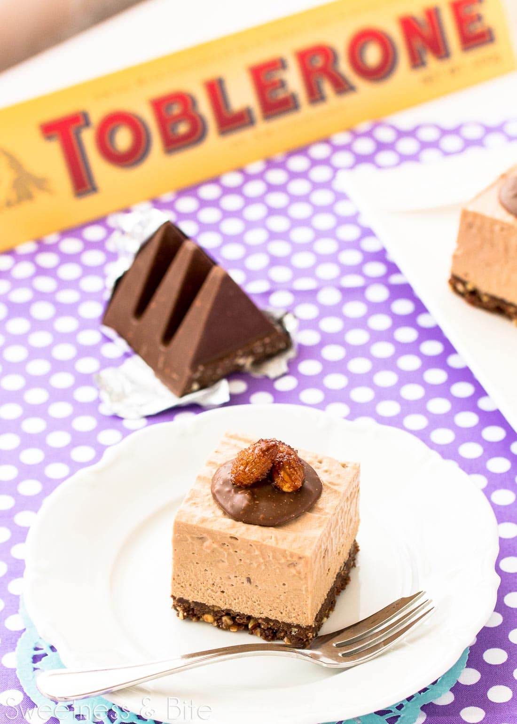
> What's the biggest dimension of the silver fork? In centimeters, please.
13.3 centimetres
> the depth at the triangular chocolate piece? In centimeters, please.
61.5 centimetres
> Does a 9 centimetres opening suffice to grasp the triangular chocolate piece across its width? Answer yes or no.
yes
